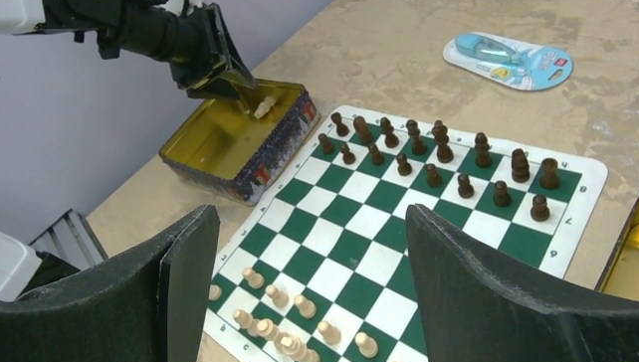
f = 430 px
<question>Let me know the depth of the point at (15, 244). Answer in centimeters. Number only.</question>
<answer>37.8</answer>
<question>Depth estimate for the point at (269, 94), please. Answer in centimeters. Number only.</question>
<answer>63.2</answer>
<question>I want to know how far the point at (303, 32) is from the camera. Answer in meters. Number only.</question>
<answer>0.782</answer>
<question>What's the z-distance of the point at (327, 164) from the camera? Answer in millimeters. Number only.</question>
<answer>544</answer>
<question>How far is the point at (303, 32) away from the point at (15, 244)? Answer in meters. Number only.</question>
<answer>0.573</answer>
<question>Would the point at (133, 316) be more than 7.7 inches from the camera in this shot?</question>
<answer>no</answer>
